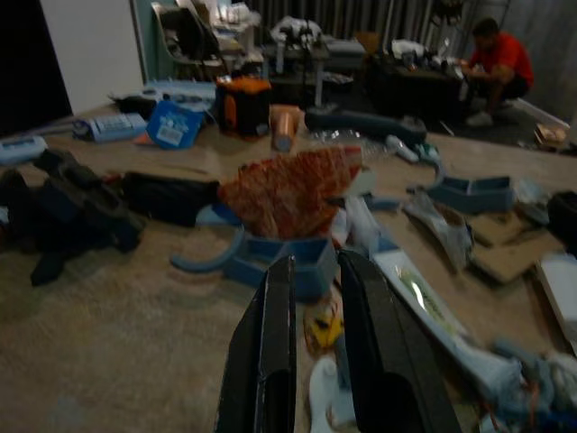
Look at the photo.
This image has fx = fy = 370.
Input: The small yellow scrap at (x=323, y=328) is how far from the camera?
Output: About 26.7 centimetres
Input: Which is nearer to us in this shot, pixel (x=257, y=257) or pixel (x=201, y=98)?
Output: Pixel (x=257, y=257)
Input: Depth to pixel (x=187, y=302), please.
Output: About 29.2 centimetres
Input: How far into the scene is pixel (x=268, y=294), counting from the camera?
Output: About 8.5 centimetres
